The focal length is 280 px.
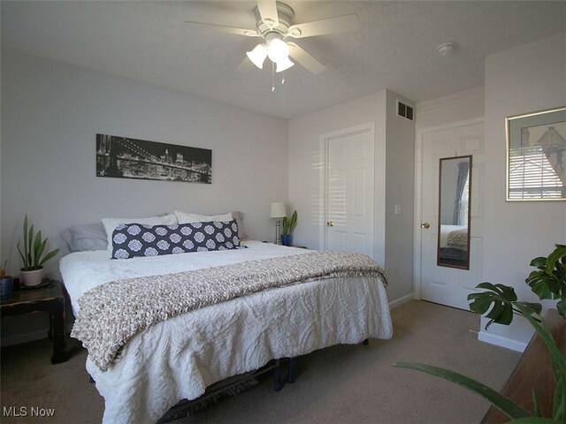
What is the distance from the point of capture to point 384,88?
307cm

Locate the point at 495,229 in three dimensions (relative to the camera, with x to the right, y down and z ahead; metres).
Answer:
(1.78, 0.14, 2.35)

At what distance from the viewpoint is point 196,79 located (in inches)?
113

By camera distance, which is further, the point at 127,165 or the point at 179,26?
the point at 127,165

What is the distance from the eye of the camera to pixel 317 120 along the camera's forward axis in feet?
12.6

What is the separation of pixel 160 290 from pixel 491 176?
2.64 m

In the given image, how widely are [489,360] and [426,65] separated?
8.26 ft

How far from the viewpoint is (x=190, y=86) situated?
304 centimetres

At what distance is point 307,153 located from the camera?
13.1ft

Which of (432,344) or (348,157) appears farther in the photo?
(348,157)

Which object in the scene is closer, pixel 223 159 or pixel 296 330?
pixel 296 330

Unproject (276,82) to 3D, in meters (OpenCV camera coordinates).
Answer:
(-0.07, -1.34, 2.90)

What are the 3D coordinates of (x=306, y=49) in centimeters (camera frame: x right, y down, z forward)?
(19, -135, 232)

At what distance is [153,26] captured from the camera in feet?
6.62

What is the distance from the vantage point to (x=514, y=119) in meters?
2.24

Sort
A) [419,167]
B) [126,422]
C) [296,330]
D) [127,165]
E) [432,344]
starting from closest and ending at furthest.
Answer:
[126,422] → [296,330] → [432,344] → [127,165] → [419,167]

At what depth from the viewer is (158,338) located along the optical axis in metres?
1.17

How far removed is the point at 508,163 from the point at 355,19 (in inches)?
67.5

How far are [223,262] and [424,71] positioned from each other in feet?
8.36

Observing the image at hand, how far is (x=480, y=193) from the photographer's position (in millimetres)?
3070

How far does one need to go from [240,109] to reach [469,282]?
11.4ft

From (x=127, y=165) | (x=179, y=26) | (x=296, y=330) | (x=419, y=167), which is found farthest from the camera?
(x=419, y=167)

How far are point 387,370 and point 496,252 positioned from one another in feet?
4.47
